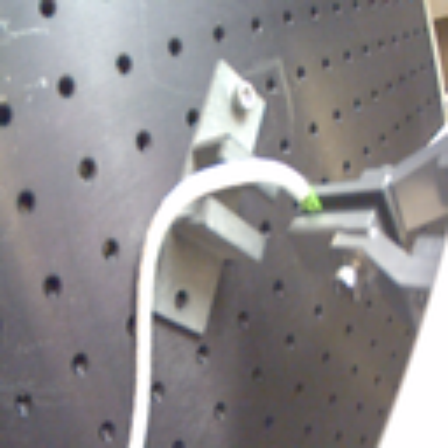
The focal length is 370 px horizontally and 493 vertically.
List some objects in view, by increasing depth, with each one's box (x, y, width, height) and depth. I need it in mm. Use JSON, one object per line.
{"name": "gray metal bracket", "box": [154, 63, 112, 269], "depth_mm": 135}
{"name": "silver screw", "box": [234, 80, 22, 32], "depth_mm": 165}

